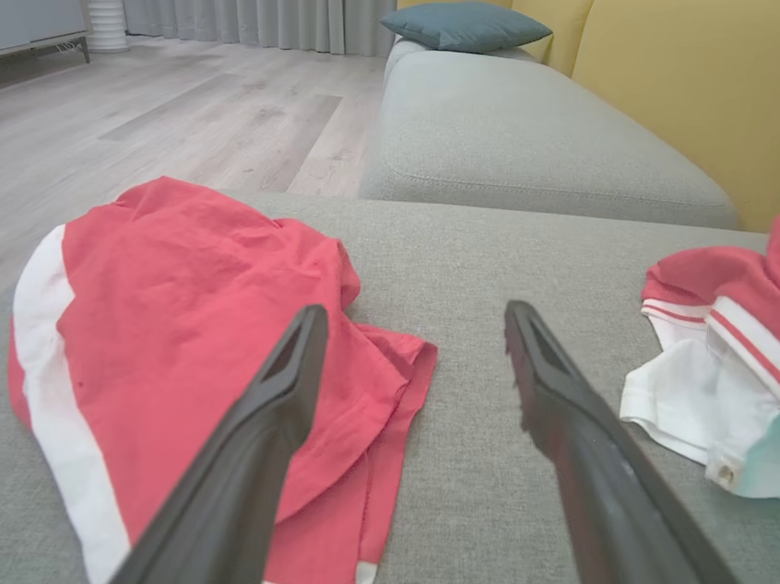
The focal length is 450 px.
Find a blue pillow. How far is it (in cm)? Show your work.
Position in the image: (464, 22)
Opposite edges: (382, 19), (553, 34)
Span in the image = sqrt((553 - 382)**2 + (34 - 19)**2) = 172 px
Physical span ~ 65.2 cm
Depth = focal length * physical span / span in the image = 450 * 65.2 / 172 = 170.6 cm
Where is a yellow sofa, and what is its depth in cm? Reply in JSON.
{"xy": [745, 46], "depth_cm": 72.6}
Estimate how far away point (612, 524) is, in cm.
6.1
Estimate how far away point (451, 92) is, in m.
0.924
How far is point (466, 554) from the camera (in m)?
0.178
